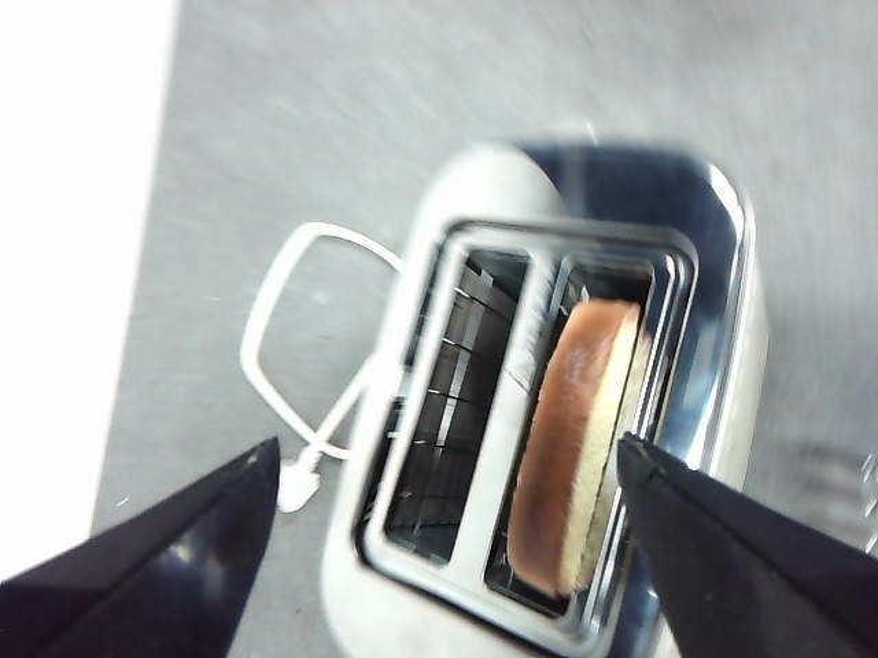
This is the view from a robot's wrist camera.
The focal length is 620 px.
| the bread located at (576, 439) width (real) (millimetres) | 28 |
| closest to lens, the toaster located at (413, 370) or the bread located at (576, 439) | bread |
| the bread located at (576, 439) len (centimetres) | 11.4 |
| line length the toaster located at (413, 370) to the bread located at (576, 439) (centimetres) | 9.4 |
